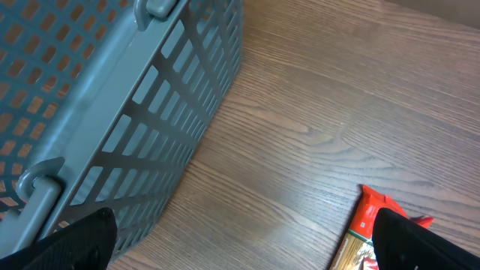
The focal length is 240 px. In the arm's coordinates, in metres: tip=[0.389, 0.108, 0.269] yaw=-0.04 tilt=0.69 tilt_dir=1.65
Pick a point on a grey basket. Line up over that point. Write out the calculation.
Grey basket: at (117, 72)
Going straight down, the gripper lands at: (257, 200)
Gap right in the picture ≈ -0.060 m
Gap up in the picture ≈ 0.068 m
Picture right, in the arm's axes = (cos(yaw), sin(yaw)) = (cos(-0.04), sin(-0.04)) = (0.999, -0.040)
Picture up, in the arm's axes = (-sin(yaw), cos(yaw)) = (0.040, 0.999)
Move = gap right * picture right + gap up * picture up = -0.060 * (0.999, -0.040) + 0.068 * (0.040, 0.999) = (-0.057, 0.070) m
New position = tip + move = (0.389, 0.108) + (-0.057, 0.070) = (0.332, 0.178) m
Length of the move = sqrt((-0.057)^2 + 0.070^2) = 0.090 m
Lined up to begin with (within 0.02 m)? 0.090 >= 0.02, so no
